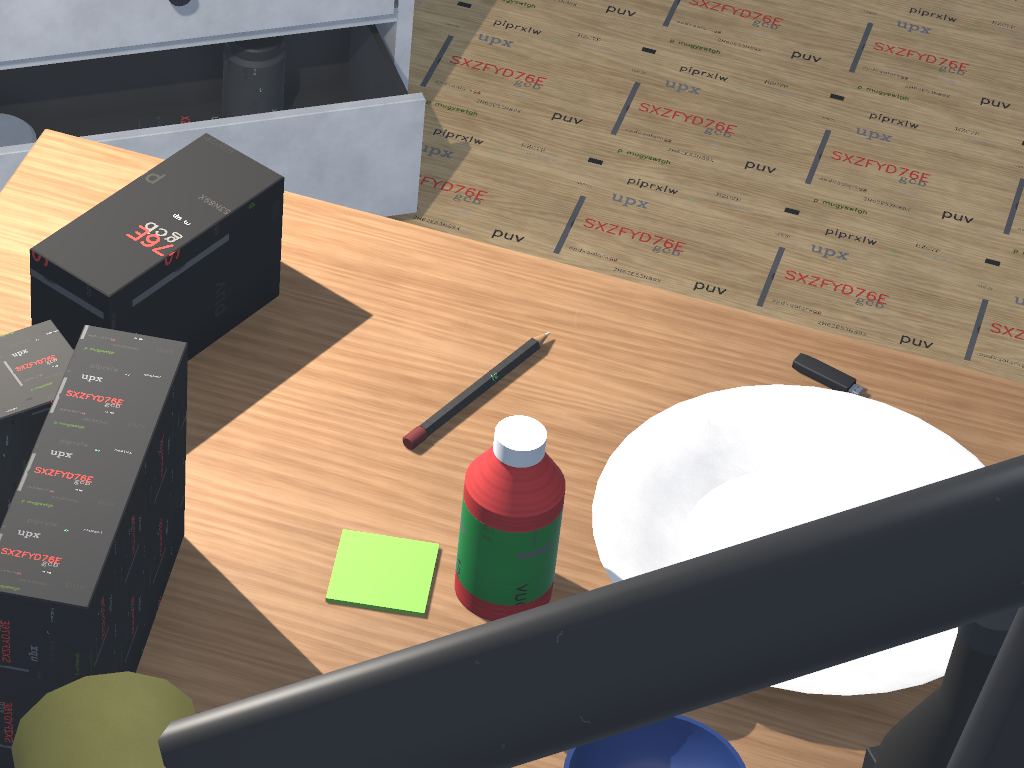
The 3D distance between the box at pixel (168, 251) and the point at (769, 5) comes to 186 cm.
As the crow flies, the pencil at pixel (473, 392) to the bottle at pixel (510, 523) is 21 cm.
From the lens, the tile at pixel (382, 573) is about 192 cm away.
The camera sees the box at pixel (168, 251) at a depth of 198 cm.
